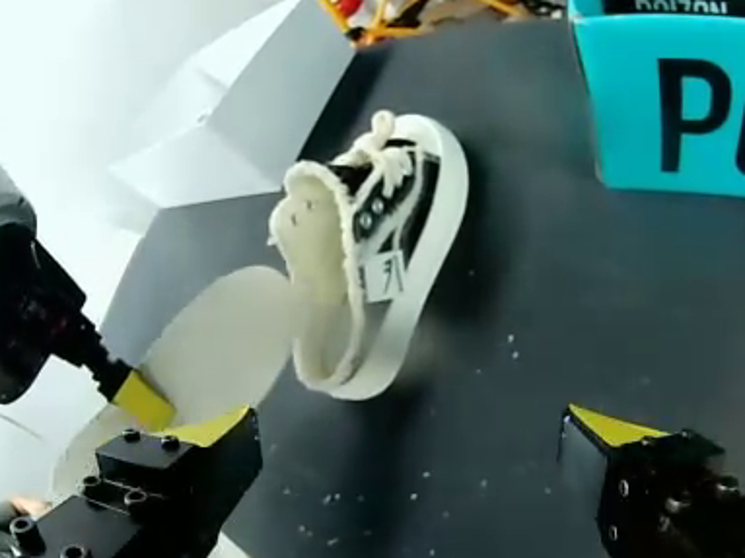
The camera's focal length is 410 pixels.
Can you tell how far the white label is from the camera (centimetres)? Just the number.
29.0
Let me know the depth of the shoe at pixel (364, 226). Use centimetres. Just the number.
27.4
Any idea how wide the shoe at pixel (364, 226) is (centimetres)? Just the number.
13.6
